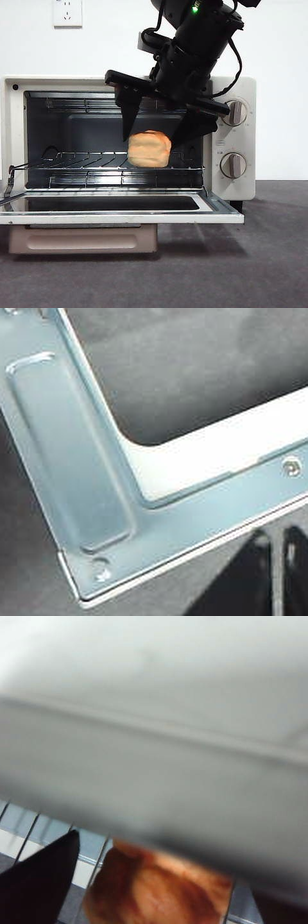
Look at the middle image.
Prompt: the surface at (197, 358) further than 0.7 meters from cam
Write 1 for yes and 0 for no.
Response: 0

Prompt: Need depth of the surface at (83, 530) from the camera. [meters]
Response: 0.236 meters.

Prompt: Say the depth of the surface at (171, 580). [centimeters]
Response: 28.2 centimeters.

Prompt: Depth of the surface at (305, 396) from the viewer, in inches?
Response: 10.3 inches.

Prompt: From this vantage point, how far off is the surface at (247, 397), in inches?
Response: 12.2 inches.

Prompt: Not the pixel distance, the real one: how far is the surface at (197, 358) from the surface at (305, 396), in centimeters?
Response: 6.6 centimeters.

